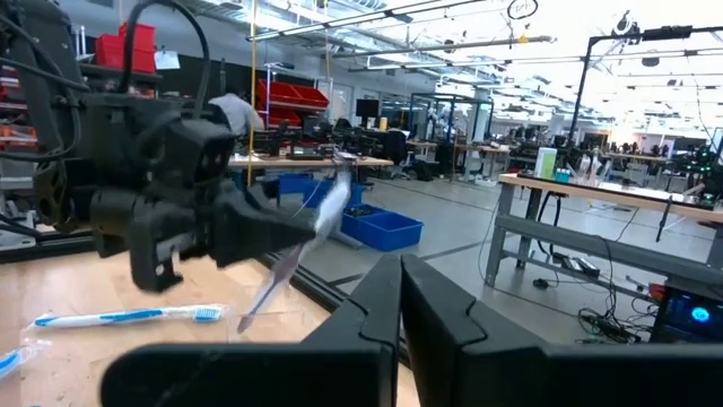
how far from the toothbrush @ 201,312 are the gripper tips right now 0.399 m
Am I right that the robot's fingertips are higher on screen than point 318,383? yes
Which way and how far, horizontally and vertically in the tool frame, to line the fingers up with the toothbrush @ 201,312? 0.204 m left, 0.217 m down
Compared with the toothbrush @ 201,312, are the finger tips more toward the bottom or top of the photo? top
